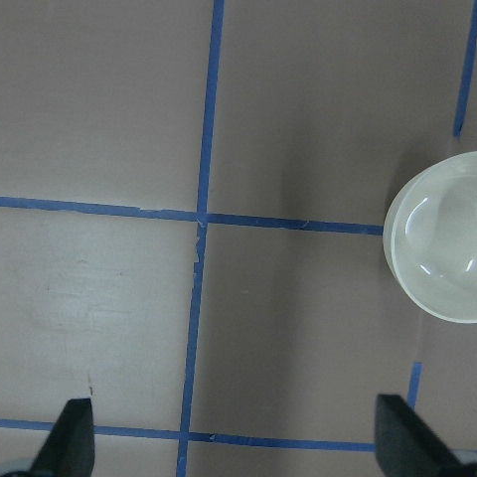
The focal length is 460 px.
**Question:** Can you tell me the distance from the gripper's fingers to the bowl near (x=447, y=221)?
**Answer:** Approximately 39.1 cm.

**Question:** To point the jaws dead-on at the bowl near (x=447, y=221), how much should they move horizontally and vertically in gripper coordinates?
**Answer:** 23.7 cm to the right, 4.2 cm up.

